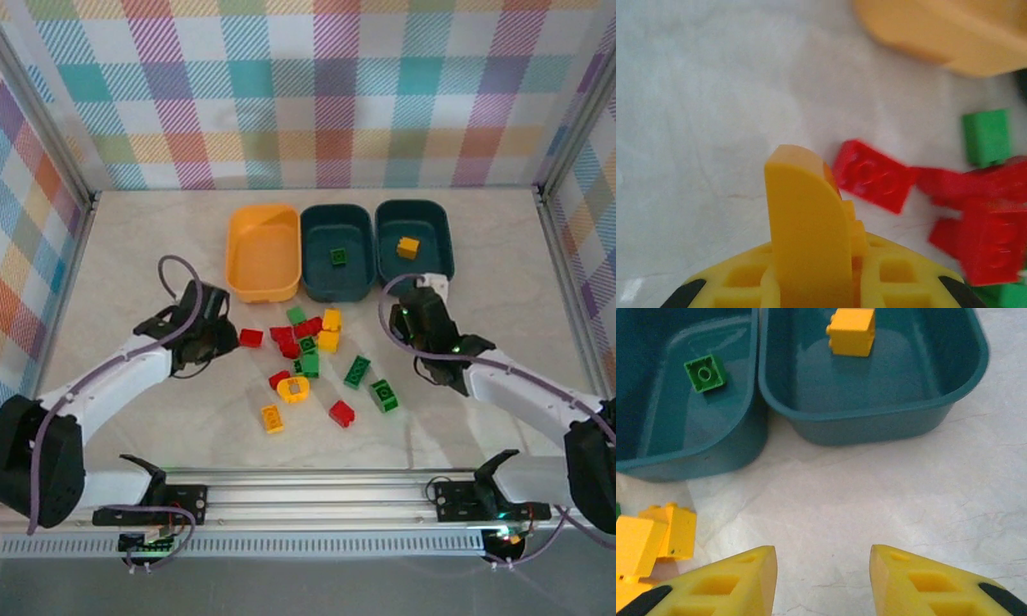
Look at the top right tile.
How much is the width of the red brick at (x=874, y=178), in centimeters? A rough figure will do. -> The red brick at (x=874, y=178): about 3 cm.
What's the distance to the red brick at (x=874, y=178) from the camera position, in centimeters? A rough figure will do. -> 16 cm or so.
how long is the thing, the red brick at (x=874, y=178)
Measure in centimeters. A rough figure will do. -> Approximately 5 cm.
